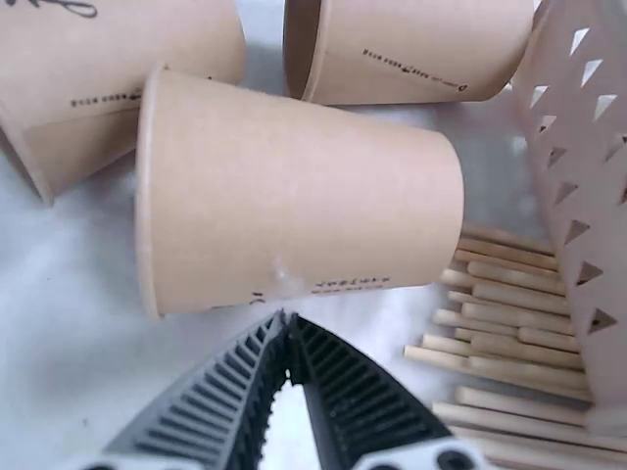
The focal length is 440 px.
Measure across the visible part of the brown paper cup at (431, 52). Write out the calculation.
True size ≈ 9.9 cm
Edges: (284, 52), (522, 52)
Size in the image = 522 − 284 = 238 px
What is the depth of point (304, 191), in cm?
11.1
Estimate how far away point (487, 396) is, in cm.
14.5
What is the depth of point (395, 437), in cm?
7.7
